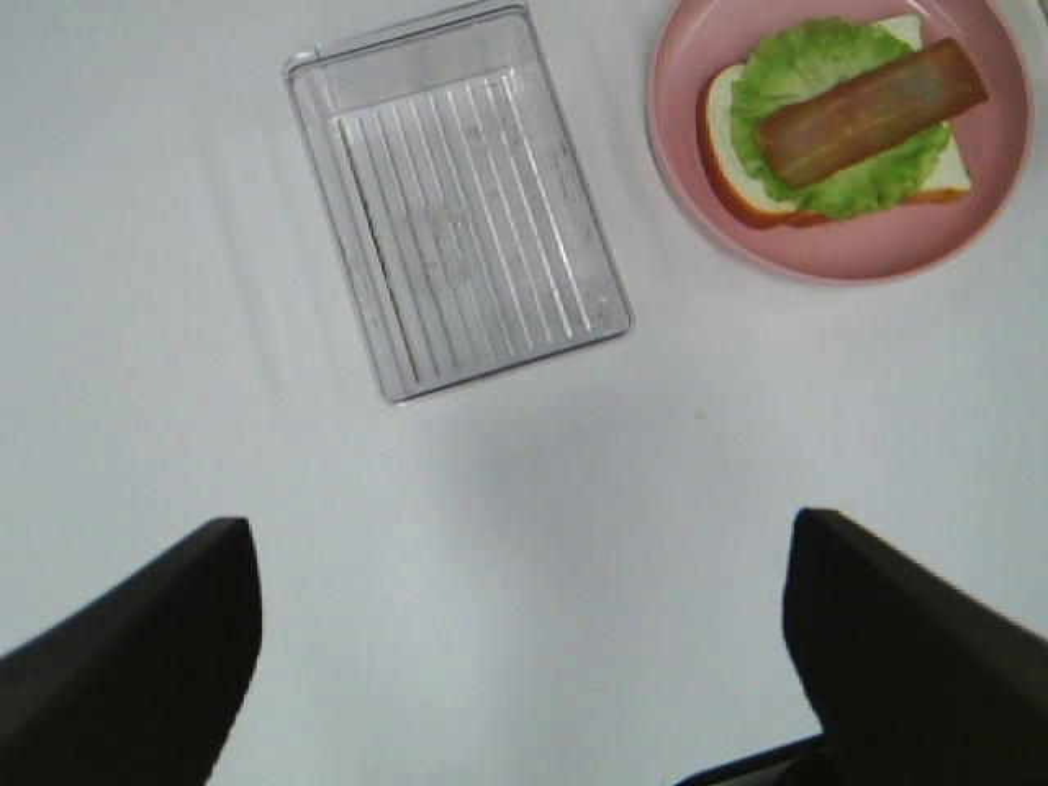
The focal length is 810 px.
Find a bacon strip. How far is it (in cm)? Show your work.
Position in the image: (875, 110)
Endpoints: (769, 159), (972, 64)
Span in pixels = sqrt((972 - 769)^2 + (159 - 64)^2) = 224 px
Actual span: about 12.4 cm
Depth = focal length * actual span / span in pixels = 810 * 12.4 / 224 = 44.8 cm
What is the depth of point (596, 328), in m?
0.451
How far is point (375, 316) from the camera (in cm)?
44.9
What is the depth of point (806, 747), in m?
0.418
